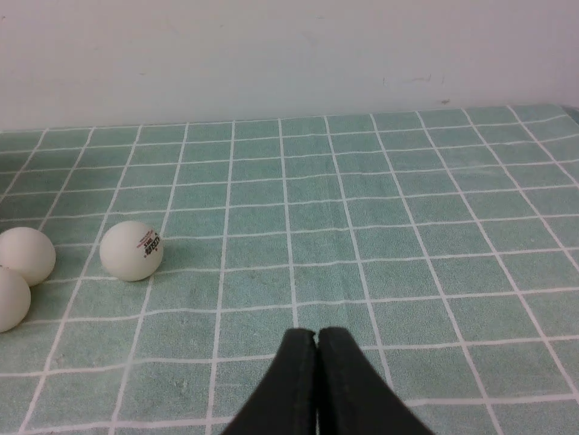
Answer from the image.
* **farther from viewpoint the point at (312, 361) vs the point at (205, 278):** The point at (205, 278)
* **3D dist the point at (44, 307) to the point at (142, 244):** 7.8 centimetres
* **est. distance the point at (205, 278) to the point at (408, 386):** 15.8 centimetres
* **Euclidean the point at (291, 297)–the point at (312, 361):** 26.4 centimetres
* **depth of the point at (40, 392):** 30.9 centimetres
* **extra camera distance the point at (291, 297) compared to the point at (408, 386):** 6.4 centimetres
